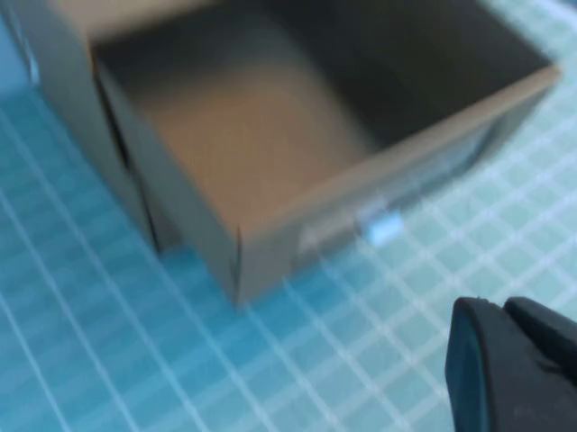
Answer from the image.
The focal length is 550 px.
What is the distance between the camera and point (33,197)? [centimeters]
59.6 cm

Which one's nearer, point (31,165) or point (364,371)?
point (364,371)

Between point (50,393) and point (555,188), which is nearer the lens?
point (50,393)

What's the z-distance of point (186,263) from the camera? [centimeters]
54.5 cm

